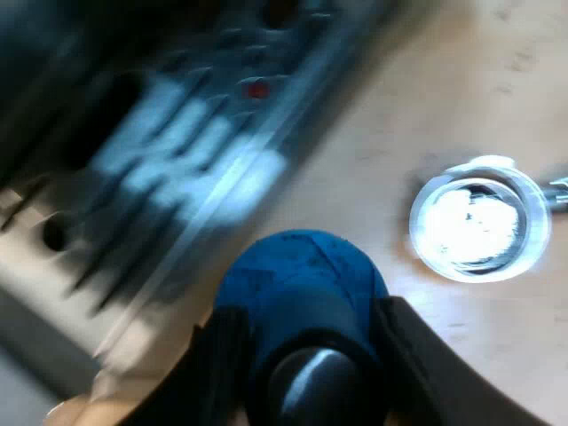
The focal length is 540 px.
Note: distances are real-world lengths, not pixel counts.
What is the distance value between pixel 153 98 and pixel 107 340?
0.119 m

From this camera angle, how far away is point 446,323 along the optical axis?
30.0cm

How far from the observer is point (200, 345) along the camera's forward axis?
0.096 metres

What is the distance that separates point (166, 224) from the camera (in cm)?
25.7

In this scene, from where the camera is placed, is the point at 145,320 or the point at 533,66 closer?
the point at 145,320

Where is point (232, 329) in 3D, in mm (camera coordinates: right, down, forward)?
(-11, 20, 103)

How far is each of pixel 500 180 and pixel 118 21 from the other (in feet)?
0.694

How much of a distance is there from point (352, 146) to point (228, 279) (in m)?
0.188

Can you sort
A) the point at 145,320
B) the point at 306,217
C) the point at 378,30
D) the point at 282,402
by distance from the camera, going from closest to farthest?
the point at 282,402 < the point at 145,320 < the point at 378,30 < the point at 306,217

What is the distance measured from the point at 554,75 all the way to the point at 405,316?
27.2cm

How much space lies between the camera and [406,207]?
0.311 meters

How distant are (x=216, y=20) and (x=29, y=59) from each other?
0.302 ft

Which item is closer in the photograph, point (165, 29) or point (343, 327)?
point (343, 327)

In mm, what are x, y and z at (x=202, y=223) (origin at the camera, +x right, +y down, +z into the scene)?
(-42, -2, 257)

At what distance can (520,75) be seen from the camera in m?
0.320

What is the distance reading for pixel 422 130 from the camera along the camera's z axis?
31.7 centimetres

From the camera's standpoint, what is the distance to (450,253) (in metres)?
0.288

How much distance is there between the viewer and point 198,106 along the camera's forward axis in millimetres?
266

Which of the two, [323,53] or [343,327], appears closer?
[343,327]

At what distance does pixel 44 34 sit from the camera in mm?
261

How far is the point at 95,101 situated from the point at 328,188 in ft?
0.437

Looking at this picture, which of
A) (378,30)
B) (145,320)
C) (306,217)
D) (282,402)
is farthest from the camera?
(306,217)

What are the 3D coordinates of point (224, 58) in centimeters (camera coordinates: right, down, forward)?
(-3.3, -8.4, 26.9)
